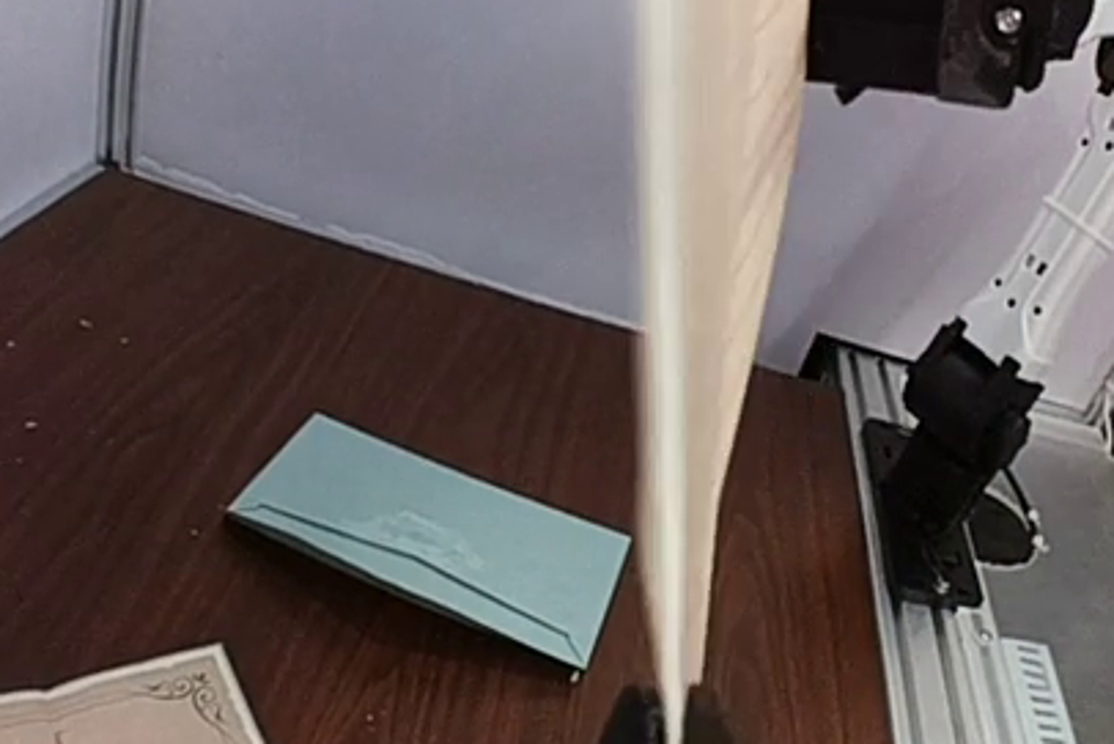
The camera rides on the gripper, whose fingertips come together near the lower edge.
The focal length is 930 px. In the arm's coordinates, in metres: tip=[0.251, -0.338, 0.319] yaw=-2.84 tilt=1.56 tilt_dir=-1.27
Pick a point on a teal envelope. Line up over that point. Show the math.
Teal envelope: at (434, 533)
Spot straight below the gripper: below the image
Gap right in the image ≈ -0.060 m
Gap up in the image ≈ 0.326 m
Image right, in the arm's axes = (cos(yaw), sin(yaw)) = (cos(-2.84), sin(-2.84)) = (-0.955, -0.297)
Image up, in the arm's axes = (-sin(yaw), cos(yaw)) = (0.297, -0.955)
Move = gap right × image right + gap up × image up = -0.060 × (-0.955, -0.297) + 0.326 × (0.297, -0.955) = (0.154, -0.294) m
New position = tip + move = (0.251, -0.338) + (0.154, -0.294) = (0.405, -0.632) m
Length of the move = √(0.154² + (-0.294)²) = 0.332 m
Lined up to begin with (within 0.02 m)? 0.332 ≥ 0.02, so no
